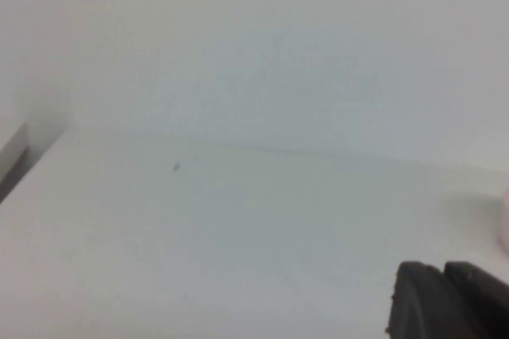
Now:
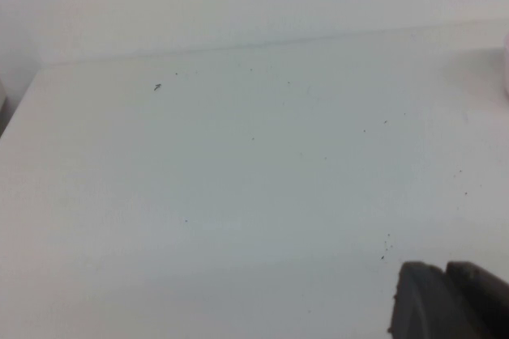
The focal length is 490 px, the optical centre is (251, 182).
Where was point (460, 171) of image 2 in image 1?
hidden
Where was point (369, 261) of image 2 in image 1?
out of view
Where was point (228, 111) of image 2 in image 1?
[238, 204]
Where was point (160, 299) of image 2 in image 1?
out of view
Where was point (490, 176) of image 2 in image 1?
hidden
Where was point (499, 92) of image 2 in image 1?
[494, 240]
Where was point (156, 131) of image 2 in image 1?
[167, 209]
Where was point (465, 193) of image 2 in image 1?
hidden
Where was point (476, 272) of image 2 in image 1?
on the gripper
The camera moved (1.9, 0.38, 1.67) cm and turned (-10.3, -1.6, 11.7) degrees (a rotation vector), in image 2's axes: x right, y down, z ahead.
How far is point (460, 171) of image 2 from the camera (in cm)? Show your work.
Match in image 1: hidden, so can't triangulate
Estimated depth ≈ 38.9 cm
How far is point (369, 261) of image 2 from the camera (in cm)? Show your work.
Match in image 1: out of view, so can't triangulate
Estimated depth ≈ 32.0 cm
